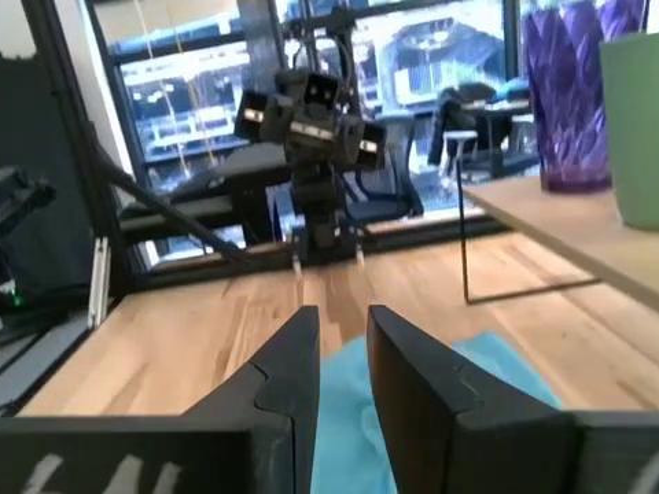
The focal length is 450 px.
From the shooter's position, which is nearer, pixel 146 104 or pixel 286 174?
pixel 286 174

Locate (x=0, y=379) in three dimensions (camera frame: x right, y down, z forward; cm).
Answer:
(-172.4, 69.4, 221.7)

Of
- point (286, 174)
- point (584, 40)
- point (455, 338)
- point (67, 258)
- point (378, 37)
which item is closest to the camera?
point (584, 40)

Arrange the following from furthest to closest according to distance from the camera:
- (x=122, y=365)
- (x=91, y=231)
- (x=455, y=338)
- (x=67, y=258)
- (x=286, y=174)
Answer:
(x=67, y=258) → (x=286, y=174) → (x=91, y=231) → (x=122, y=365) → (x=455, y=338)

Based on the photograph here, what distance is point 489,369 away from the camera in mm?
394

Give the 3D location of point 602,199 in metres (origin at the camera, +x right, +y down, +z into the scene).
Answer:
(0.228, -0.040, 0.383)

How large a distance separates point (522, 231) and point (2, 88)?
334.6 cm

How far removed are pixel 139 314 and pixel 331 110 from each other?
1.385 feet

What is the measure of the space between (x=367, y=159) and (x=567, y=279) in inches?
11.56

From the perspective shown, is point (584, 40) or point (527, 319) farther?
point (527, 319)

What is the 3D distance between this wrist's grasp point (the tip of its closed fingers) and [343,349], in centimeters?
27.4

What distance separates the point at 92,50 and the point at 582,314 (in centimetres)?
375.5

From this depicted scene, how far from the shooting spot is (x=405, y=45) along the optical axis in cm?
346.3

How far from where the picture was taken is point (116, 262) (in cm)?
74.4

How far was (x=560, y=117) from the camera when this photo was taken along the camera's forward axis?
39.8 centimetres

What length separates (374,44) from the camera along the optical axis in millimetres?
3457

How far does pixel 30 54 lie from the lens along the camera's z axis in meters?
3.079

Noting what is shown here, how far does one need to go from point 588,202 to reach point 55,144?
3275mm

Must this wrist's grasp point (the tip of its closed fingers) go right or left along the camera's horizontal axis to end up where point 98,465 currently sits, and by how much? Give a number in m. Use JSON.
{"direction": "left", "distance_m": 0.023}

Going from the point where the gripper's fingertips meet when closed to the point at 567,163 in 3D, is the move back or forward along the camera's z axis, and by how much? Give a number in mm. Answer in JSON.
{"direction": "forward", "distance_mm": 293}

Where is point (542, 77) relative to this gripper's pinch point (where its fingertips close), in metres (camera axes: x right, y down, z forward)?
(0.182, -0.168, 0.289)

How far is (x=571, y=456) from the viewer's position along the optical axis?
0.127 feet

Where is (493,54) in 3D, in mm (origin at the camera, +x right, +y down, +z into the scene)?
(1262, -1492, 3484)

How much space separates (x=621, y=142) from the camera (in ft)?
0.975

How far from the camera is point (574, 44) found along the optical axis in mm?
376

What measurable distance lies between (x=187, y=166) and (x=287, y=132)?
129.32 inches
